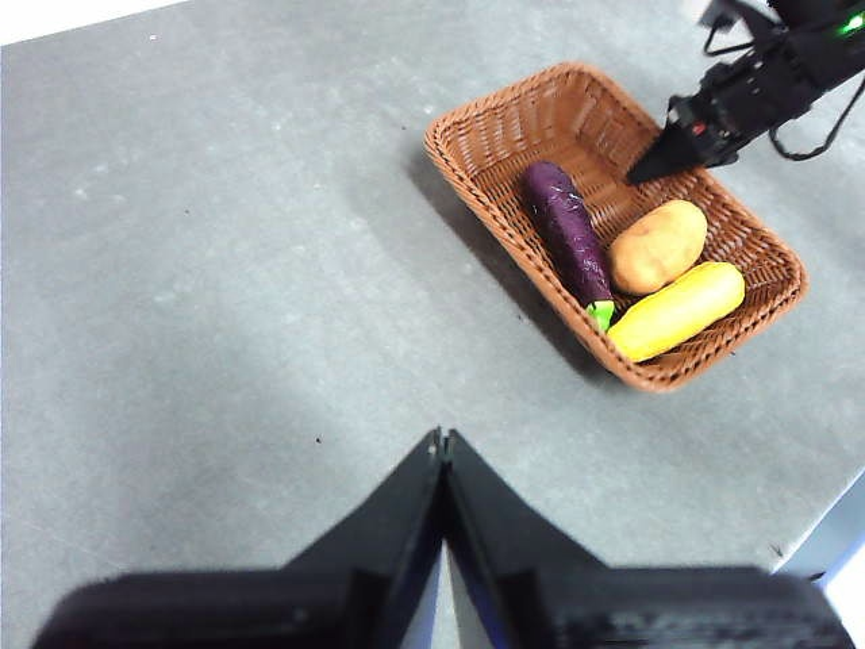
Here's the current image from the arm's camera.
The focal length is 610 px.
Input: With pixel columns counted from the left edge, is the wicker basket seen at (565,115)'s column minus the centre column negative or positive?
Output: Positive
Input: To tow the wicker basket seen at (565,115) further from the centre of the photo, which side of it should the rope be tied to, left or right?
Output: Right
